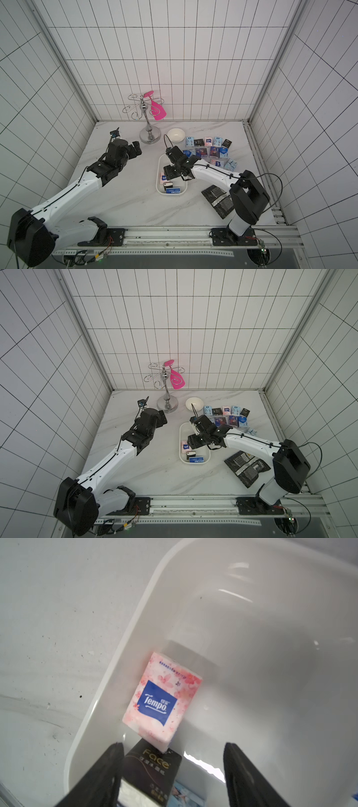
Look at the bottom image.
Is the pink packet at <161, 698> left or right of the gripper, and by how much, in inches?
Close to 0.5 in to the left.

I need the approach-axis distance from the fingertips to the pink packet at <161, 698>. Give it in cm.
Estimated 6.1 cm.

